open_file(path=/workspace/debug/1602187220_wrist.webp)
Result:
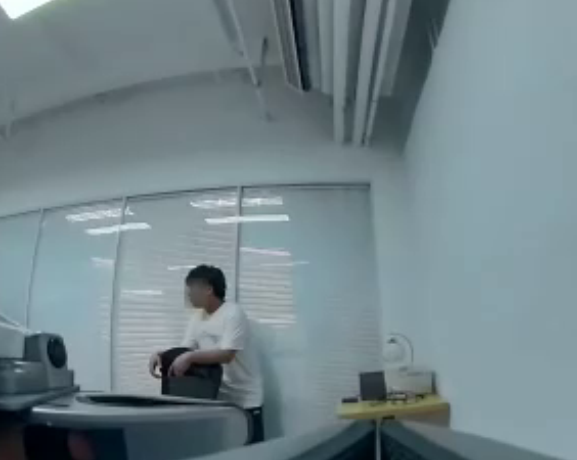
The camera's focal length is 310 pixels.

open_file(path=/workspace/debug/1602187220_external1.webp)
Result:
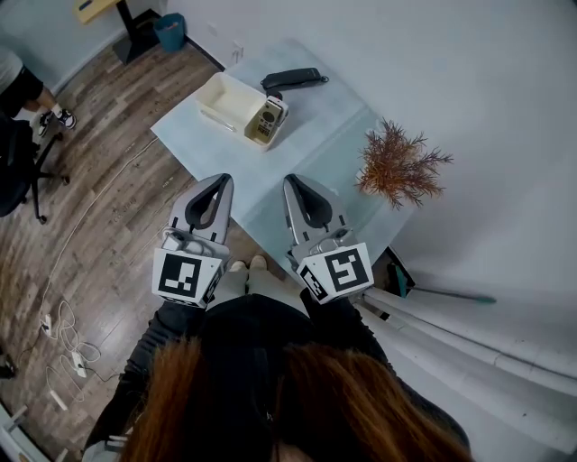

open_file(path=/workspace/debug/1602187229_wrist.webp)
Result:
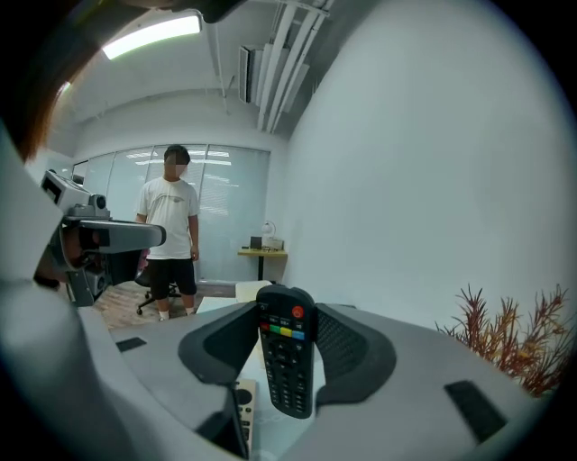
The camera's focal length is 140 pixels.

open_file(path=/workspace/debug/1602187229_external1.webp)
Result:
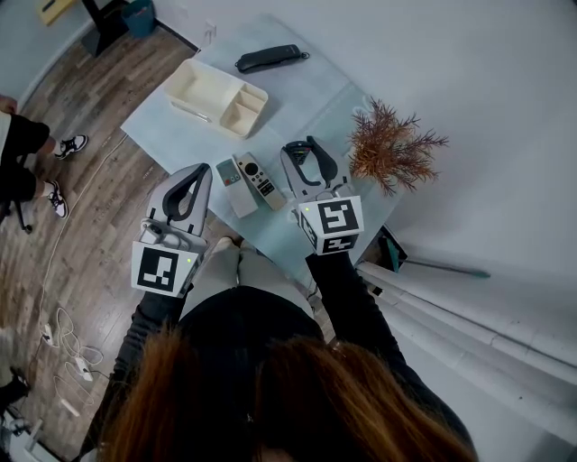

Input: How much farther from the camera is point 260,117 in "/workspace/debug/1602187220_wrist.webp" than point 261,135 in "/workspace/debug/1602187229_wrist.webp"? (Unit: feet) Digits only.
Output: 2.7
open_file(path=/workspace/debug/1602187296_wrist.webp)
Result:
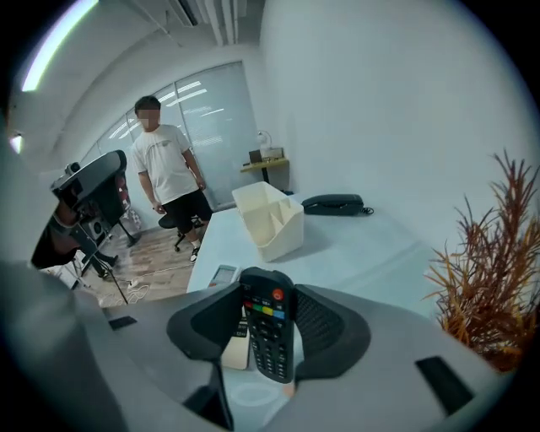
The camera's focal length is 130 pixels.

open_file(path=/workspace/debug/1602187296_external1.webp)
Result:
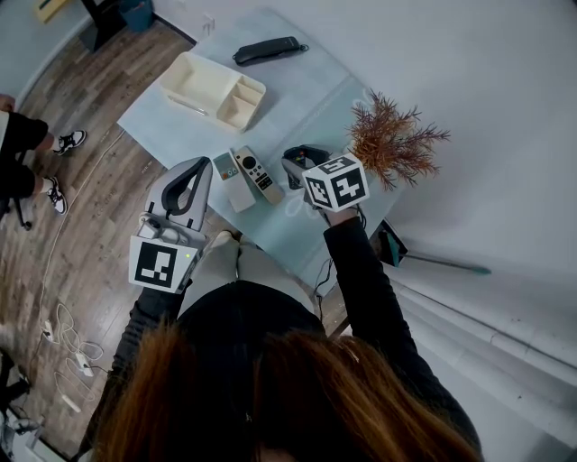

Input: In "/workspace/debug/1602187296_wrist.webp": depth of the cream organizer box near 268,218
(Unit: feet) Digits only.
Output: 1.0
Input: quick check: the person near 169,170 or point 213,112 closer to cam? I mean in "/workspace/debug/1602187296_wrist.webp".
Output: person near 169,170
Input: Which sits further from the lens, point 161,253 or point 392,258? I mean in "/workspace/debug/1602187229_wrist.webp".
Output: point 161,253
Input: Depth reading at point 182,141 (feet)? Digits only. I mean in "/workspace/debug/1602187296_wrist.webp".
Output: 2.9
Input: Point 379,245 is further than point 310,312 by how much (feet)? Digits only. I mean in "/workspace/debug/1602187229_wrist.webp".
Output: 1.3
